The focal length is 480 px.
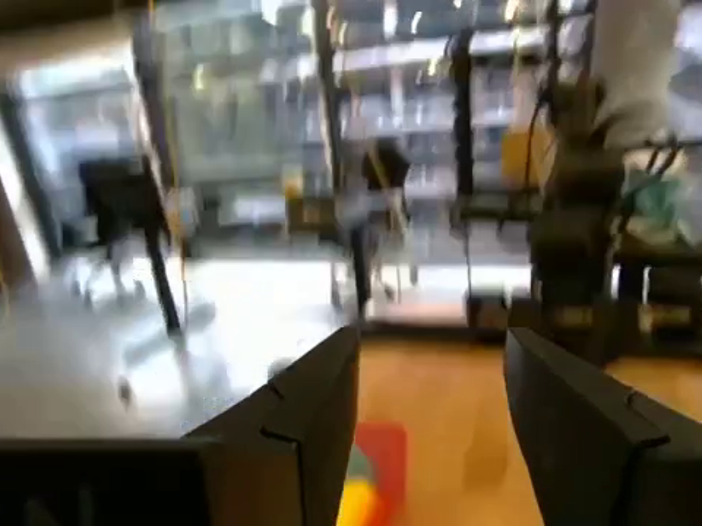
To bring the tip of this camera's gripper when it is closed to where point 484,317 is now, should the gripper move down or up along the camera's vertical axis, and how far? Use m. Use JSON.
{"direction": "down", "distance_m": 0.031}

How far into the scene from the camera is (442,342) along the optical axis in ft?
2.762

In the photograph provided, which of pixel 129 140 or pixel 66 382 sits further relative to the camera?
pixel 129 140

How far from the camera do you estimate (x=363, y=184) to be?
3561 millimetres

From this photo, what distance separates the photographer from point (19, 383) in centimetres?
279.5

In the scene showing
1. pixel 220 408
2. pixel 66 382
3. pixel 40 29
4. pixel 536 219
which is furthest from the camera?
pixel 40 29

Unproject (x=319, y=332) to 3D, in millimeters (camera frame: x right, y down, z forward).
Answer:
(-189, 433, 2980)

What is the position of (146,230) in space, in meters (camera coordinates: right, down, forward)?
(-1.010, -0.164, 2.456)

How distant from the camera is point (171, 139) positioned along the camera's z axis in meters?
3.908

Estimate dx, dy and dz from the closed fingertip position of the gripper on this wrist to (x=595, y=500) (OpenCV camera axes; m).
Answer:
(0.015, 0.014, -0.044)

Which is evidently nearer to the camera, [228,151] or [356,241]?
[356,241]

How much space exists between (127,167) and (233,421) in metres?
2.618

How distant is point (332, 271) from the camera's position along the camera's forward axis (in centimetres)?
394.9

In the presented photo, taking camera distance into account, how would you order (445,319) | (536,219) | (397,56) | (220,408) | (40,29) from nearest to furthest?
1. (536,219)
2. (445,319)
3. (220,408)
4. (397,56)
5. (40,29)

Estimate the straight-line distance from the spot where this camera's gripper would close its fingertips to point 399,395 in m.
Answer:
0.626

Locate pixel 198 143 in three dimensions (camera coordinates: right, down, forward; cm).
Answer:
(-119.1, -93.7, 384.7)

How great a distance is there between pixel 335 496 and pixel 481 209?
1.196 m

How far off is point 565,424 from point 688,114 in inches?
129.70

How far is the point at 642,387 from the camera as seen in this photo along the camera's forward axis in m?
0.629

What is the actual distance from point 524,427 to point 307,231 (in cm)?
211.6

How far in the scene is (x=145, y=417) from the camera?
2305 mm

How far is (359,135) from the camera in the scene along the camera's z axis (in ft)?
11.357

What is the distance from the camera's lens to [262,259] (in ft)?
14.218

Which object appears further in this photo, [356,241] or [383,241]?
[383,241]

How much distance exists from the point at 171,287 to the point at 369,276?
1421mm

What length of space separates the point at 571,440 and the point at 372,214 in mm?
2400

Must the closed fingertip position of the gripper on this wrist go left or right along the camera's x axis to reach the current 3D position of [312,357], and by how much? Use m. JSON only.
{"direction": "left", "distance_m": 0.027}
